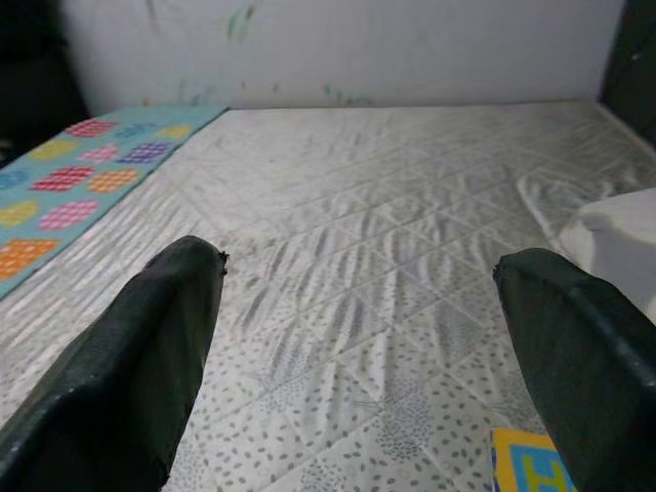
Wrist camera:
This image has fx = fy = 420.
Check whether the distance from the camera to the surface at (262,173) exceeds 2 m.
No
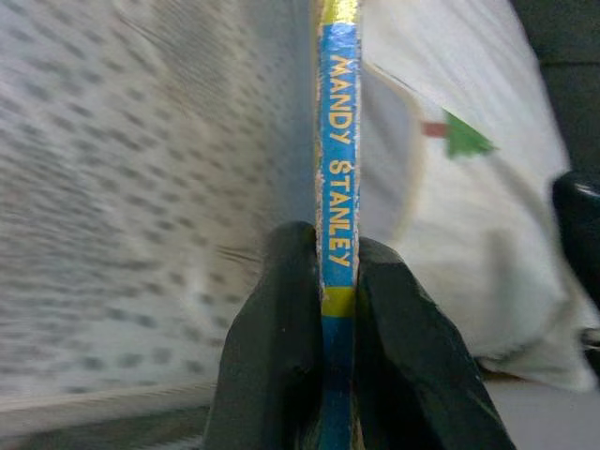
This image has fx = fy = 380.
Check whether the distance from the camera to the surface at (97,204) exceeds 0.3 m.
No
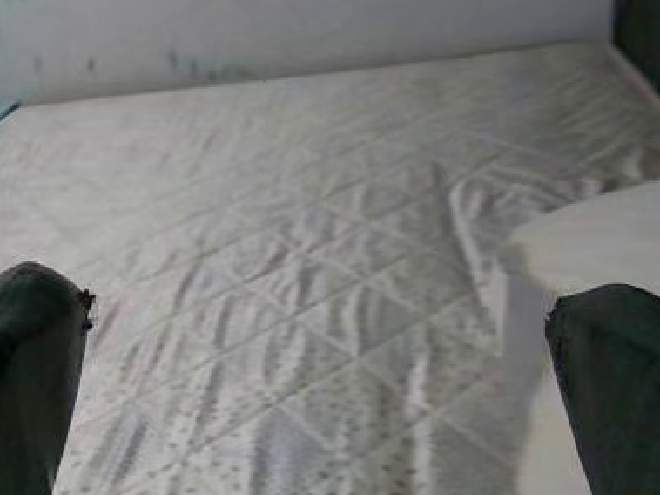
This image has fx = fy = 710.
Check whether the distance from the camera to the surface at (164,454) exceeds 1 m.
No
